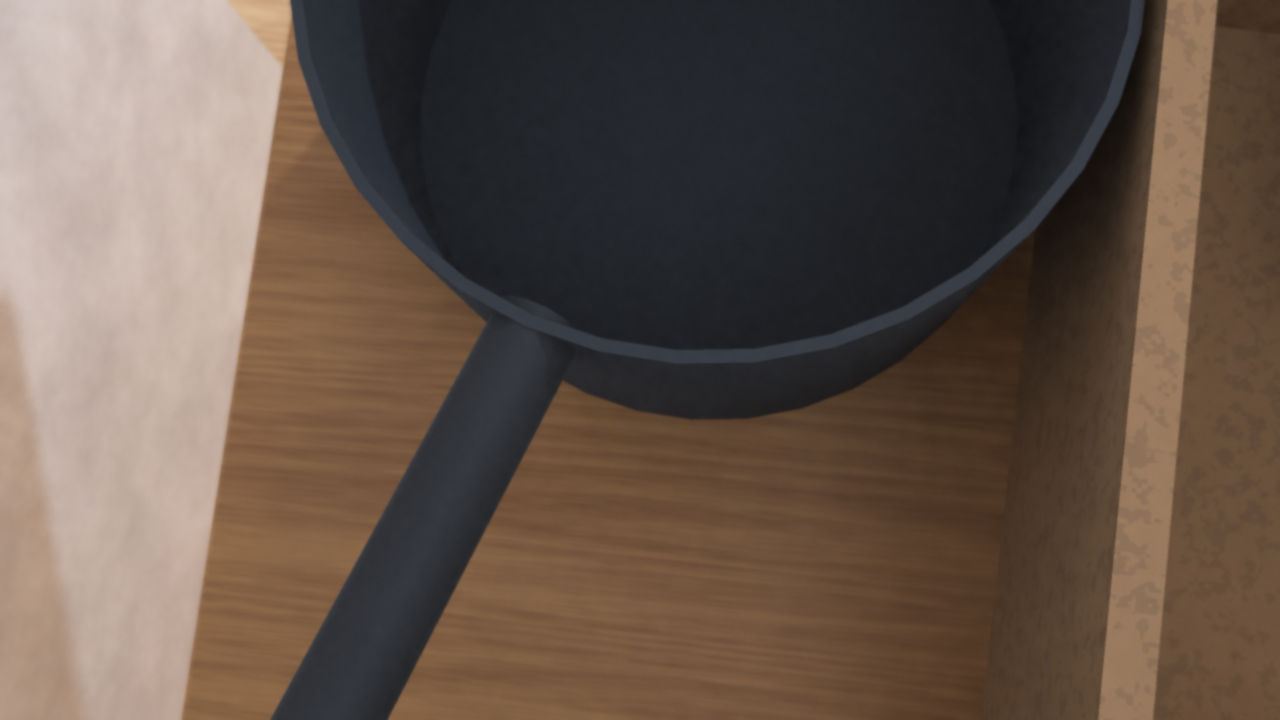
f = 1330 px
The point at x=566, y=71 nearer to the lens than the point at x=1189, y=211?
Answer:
No
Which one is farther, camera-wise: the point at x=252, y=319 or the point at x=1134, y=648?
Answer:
point at x=252, y=319
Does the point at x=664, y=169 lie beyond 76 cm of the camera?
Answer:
No
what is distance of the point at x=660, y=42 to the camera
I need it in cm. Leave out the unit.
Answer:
42
